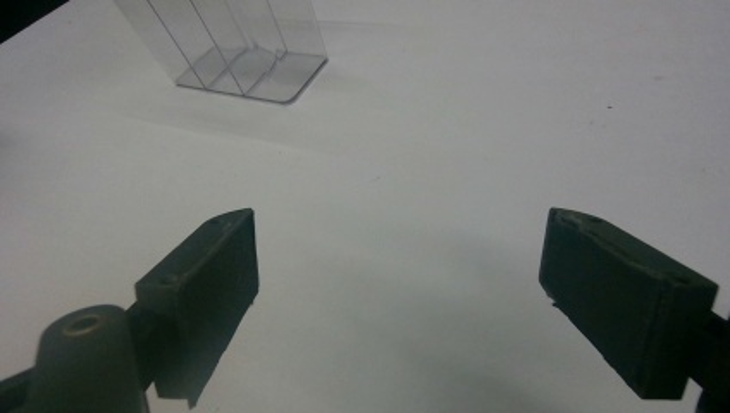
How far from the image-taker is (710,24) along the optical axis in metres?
0.224

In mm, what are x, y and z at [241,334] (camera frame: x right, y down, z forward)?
(-55, 58, 168)

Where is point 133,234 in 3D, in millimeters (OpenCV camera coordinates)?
(-136, 17, 219)

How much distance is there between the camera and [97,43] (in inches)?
15.88

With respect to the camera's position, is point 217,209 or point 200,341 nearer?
point 200,341

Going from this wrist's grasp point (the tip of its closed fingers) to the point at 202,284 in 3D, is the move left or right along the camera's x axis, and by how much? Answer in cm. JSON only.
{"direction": "left", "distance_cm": 3.9}

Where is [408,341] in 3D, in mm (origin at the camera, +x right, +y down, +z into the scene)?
(18, 55, 152)

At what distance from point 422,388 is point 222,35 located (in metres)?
0.229

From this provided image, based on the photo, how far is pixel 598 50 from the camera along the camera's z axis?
23.2 cm

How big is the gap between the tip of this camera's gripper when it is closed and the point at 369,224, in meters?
0.078

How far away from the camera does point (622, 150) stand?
0.606ft

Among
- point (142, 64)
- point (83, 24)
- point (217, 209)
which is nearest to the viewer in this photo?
point (217, 209)

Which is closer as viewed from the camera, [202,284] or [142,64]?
[202,284]

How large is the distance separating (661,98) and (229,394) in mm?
258

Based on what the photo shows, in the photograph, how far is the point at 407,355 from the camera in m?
0.149

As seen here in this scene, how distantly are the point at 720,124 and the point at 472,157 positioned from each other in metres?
0.118

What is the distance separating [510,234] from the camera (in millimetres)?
170

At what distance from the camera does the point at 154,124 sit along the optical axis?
0.938 feet

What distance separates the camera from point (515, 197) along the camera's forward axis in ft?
0.596

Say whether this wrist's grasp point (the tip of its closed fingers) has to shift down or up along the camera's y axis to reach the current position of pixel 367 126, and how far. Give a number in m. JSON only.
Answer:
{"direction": "up", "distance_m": 0.056}

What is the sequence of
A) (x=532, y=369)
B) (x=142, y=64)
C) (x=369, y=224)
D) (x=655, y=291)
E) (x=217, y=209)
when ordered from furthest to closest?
(x=142, y=64)
(x=217, y=209)
(x=369, y=224)
(x=532, y=369)
(x=655, y=291)

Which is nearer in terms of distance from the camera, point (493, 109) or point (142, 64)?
point (493, 109)

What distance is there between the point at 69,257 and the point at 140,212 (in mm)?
46

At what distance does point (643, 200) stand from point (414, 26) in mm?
206

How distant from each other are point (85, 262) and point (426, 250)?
19.4 cm

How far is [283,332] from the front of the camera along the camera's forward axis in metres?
0.165

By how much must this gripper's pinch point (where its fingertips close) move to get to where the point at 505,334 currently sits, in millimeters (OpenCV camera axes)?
(46, 44, 33)
